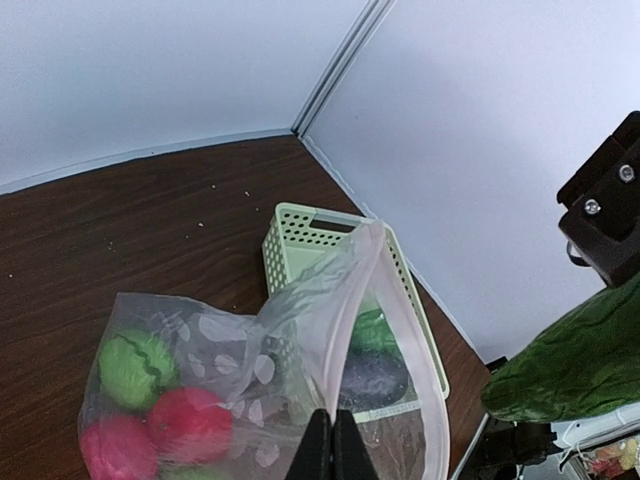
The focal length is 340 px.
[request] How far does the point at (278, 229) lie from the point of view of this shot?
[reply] 0.436 m.
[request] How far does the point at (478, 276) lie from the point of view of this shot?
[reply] 0.620 m.
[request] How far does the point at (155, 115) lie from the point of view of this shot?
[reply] 0.464 m.
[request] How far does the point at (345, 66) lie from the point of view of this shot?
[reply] 0.645 m.
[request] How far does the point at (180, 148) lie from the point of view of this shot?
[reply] 0.538 m.
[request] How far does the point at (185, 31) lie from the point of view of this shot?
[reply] 0.377 m.
